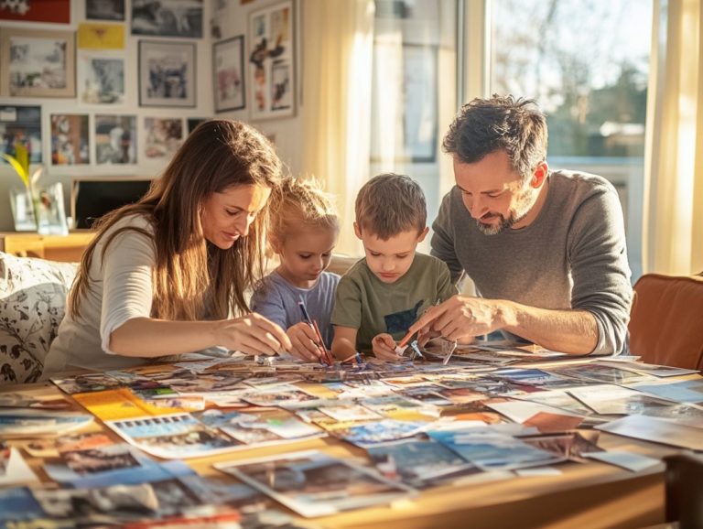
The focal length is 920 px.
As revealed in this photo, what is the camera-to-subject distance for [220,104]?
499cm

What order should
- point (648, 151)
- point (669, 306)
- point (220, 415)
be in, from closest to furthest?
point (220, 415) < point (669, 306) < point (648, 151)

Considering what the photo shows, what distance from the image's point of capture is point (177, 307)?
1834 mm

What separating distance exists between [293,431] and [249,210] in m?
0.77

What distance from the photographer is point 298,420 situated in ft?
4.06

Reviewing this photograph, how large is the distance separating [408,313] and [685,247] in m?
1.05

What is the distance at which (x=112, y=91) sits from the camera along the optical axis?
15.9 ft

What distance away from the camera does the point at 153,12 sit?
16.1 ft

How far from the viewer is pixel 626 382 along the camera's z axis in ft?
5.06

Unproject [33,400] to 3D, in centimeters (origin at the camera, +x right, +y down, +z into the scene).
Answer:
(-48, 21, 139)

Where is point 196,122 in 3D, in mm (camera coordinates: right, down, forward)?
(-849, -779, 5020)

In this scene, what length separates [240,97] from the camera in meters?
4.80

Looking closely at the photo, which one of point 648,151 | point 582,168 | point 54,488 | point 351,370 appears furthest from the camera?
point 582,168

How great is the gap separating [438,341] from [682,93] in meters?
1.21

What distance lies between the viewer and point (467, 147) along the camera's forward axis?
78.5 inches

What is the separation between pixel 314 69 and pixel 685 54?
6.00 feet

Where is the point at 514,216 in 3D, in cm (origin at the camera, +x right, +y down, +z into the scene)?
(37, -11, 207)

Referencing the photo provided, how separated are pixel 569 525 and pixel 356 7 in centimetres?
314

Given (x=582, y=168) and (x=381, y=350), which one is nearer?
(x=381, y=350)

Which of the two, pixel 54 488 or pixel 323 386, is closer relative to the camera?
pixel 54 488

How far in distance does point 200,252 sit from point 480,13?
7.02 feet

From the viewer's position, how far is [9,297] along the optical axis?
2051mm

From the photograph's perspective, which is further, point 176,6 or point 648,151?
point 176,6
